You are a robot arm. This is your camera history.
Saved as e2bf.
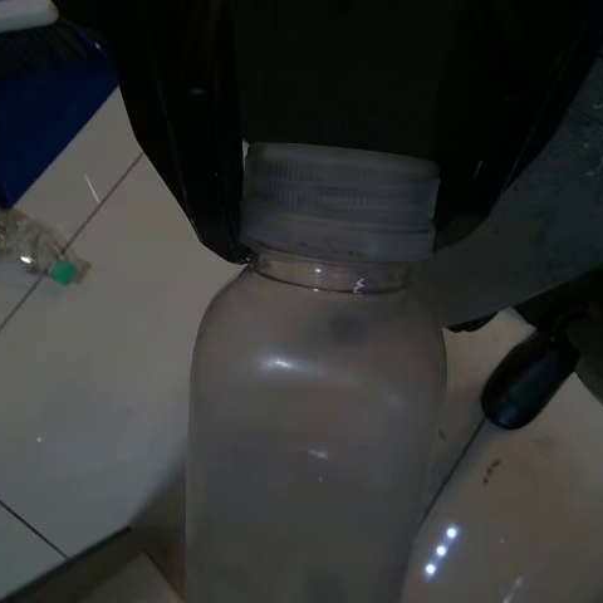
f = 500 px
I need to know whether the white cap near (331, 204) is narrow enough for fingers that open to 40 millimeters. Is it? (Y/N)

Y

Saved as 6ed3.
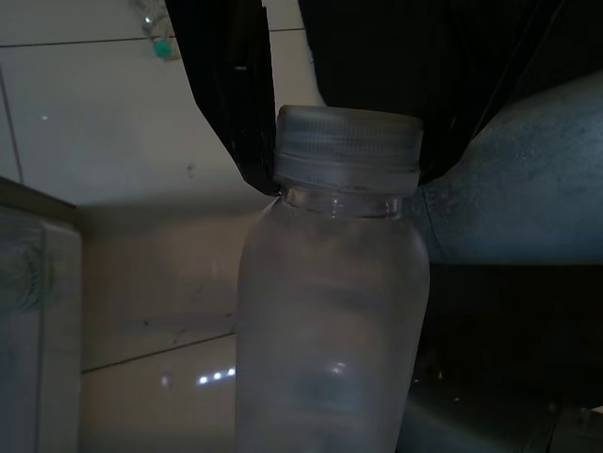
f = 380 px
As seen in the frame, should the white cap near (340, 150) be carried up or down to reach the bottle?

down

